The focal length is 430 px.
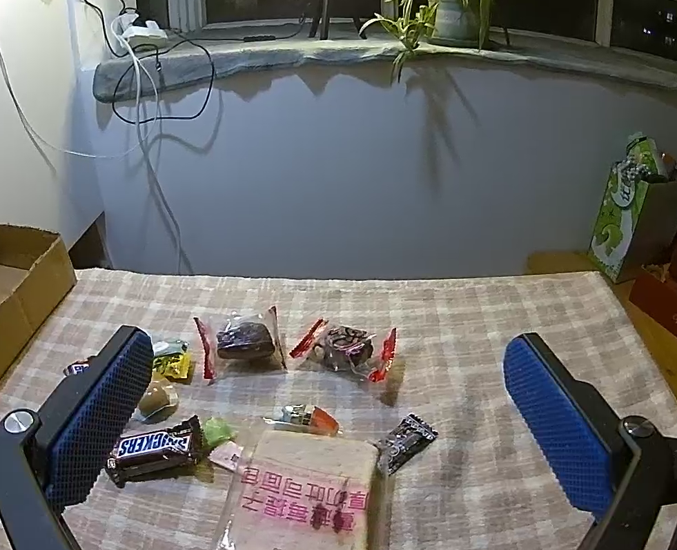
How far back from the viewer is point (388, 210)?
0.847 m

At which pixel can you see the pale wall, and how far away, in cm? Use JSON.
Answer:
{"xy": [322, 170], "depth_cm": 79.6}

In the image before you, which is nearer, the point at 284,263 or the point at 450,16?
the point at 450,16

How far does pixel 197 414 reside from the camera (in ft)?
1.024

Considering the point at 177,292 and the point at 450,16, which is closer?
the point at 177,292

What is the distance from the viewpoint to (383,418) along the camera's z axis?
316mm

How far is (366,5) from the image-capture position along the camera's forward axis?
4.099ft

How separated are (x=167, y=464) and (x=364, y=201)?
26.03 inches

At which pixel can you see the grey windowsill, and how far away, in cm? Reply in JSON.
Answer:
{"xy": [529, 52], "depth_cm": 69.8}

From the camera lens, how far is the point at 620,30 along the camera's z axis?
1220 millimetres

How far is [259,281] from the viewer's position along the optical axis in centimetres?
45.2

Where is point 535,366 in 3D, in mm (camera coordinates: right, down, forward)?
(48, 24, 95)

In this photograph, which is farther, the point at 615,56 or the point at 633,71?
the point at 615,56

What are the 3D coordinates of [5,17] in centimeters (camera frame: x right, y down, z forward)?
(-52.5, -37.7, 41.5)

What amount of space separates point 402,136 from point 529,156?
27.3cm

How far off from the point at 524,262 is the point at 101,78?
3.255 feet

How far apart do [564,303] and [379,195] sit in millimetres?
488

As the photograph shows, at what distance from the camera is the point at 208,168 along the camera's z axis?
0.791 meters

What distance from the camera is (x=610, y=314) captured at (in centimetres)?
38.5
